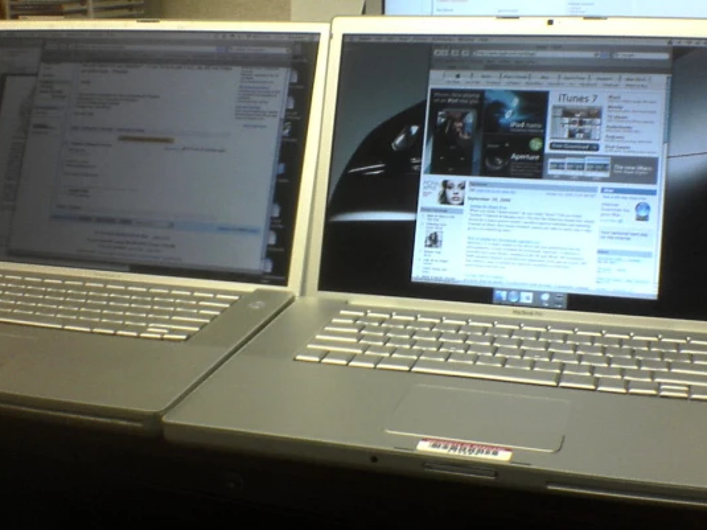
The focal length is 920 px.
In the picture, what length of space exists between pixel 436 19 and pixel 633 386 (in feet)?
1.15

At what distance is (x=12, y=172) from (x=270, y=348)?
0.36 meters

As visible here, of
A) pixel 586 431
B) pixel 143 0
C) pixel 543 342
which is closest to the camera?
pixel 586 431

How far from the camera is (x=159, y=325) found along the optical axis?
0.73 metres

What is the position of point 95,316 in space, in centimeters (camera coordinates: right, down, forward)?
(-21, 4, 75)

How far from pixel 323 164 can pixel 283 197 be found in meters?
0.05

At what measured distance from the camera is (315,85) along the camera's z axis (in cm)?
80

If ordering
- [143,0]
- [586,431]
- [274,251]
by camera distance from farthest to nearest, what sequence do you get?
[143,0] → [274,251] → [586,431]

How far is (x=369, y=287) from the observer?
0.77m

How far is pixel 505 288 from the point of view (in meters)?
0.74

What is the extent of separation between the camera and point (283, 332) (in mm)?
710

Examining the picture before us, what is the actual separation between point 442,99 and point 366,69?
7 cm

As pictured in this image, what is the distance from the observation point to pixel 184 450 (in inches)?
24.0

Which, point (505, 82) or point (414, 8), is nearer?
point (505, 82)

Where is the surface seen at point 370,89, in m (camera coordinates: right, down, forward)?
(0.01, -0.15, 0.79)

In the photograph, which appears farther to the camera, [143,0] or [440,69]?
[143,0]

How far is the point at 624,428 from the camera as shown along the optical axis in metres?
0.55

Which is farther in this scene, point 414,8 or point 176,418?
point 414,8

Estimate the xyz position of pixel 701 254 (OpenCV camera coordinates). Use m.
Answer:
(0.26, -0.01, 0.70)

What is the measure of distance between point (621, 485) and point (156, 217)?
0.49 m

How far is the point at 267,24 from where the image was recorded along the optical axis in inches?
32.3

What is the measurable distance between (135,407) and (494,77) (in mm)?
392

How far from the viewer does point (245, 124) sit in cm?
81
